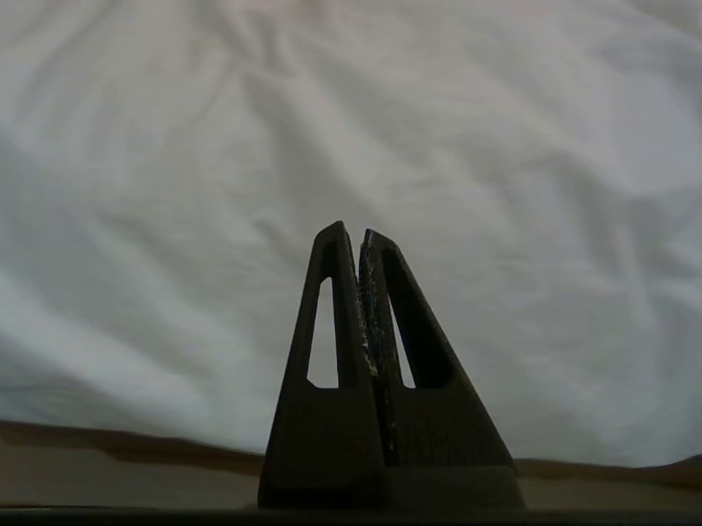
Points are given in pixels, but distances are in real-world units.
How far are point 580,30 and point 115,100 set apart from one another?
348 millimetres

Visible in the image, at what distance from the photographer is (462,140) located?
12.11 inches

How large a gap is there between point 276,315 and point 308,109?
0.141 meters

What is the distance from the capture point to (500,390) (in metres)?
0.320

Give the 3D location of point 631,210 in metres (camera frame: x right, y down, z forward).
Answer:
(0.177, -0.033, 0.305)

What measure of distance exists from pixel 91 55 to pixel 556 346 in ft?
1.274

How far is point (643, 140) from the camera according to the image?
1.045 feet

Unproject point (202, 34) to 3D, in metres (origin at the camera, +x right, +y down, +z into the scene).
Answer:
(-0.120, -0.184, 0.370)

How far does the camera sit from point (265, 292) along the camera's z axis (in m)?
0.315

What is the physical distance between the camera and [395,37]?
0.359 meters

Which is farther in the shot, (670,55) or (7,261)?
(670,55)

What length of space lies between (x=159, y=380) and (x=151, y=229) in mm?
101

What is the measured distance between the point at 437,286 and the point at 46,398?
0.870ft

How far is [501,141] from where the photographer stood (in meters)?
0.307

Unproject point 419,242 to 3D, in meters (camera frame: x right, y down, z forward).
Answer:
(0.043, -0.013, 0.299)

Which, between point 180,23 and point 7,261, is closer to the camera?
point 7,261

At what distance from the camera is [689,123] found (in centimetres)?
32.7

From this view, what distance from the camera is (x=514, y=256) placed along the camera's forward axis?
11.96 inches

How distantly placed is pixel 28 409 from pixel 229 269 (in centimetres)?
16.4

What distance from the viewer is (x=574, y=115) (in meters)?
0.320
